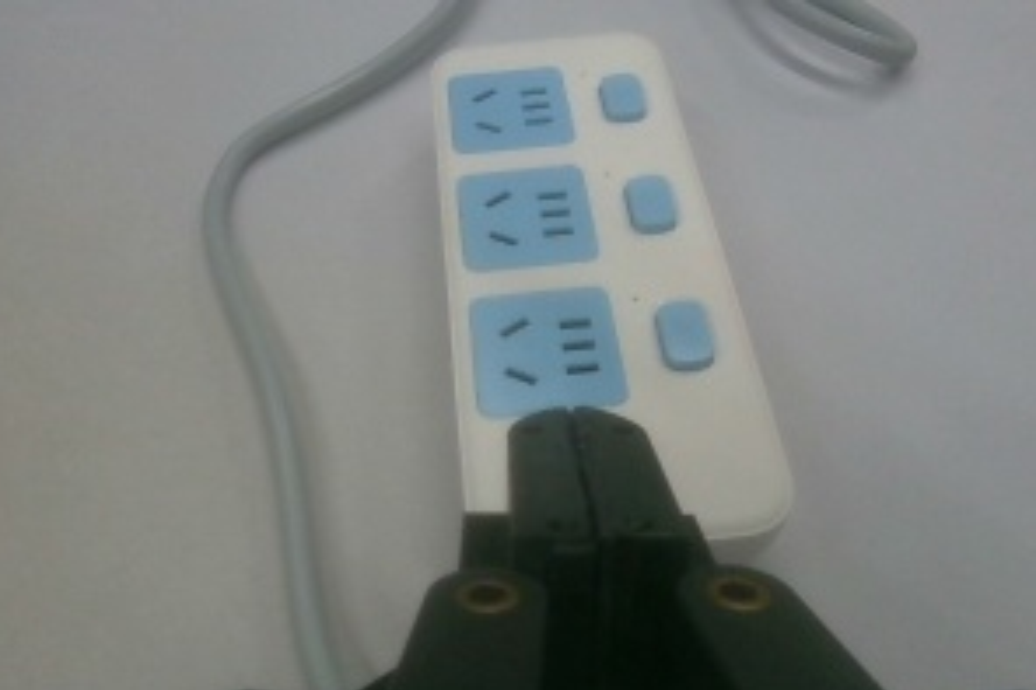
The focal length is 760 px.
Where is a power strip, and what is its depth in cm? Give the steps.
Pixel: (593, 306)
Edge pixels: (448, 306), (731, 282)
Size in pixels = sqrt((731 - 448)^2 + (306 - 282)^2) = 284 px
True size: about 6.9 cm
Depth = focal length * true size / size in pixels = 760 * 6.9 / 284 = 18.5 cm
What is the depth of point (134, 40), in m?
0.285
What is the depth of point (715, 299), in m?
0.183
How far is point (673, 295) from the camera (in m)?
0.184
